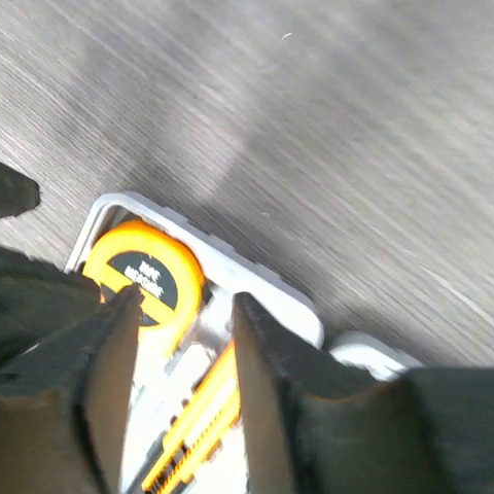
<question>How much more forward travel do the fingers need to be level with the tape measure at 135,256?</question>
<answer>4.5 centimetres</answer>
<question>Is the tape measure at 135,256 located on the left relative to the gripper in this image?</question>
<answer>yes</answer>
